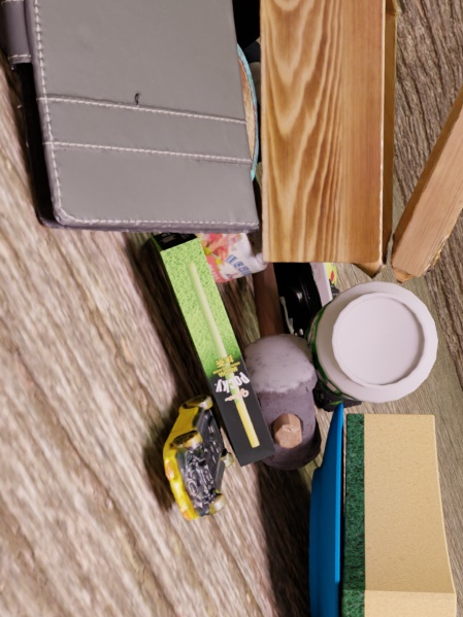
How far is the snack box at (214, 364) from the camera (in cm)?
62.3
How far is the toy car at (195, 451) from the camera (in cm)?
56.9
